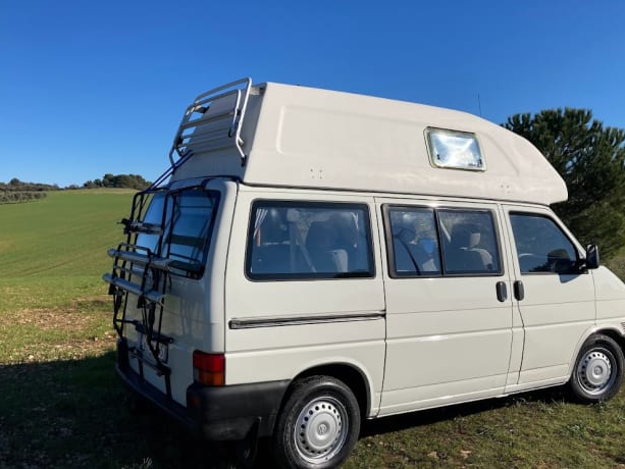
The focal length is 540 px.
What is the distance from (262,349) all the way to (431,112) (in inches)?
104

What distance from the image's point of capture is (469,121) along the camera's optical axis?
5052 millimetres

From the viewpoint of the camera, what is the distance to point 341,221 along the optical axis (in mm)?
4104

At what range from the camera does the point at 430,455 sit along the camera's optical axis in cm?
430

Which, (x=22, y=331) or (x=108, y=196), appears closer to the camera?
(x=22, y=331)

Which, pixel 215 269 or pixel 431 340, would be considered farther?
pixel 431 340

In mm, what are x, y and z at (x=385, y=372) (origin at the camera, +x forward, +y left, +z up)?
(4142, -565, -1064)

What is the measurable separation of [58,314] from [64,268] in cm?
2511

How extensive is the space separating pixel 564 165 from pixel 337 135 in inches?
827

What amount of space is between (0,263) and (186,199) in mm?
37038

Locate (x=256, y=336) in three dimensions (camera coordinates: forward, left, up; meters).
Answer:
(3.54, 0.37, -0.68)

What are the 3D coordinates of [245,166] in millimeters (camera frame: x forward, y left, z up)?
(3758, 472, 476)

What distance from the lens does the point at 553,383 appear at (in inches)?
206

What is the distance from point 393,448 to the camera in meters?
4.42

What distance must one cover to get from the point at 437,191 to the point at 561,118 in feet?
69.0

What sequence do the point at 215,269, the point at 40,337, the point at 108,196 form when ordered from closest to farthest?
the point at 215,269, the point at 40,337, the point at 108,196

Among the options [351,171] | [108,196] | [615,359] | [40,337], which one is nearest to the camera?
[351,171]

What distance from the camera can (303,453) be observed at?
12.7 feet

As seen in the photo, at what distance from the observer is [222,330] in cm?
341

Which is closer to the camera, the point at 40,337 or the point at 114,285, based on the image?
the point at 114,285

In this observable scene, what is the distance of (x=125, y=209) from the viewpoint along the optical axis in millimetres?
63747

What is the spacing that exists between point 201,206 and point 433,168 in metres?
2.02

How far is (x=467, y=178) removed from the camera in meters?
4.82
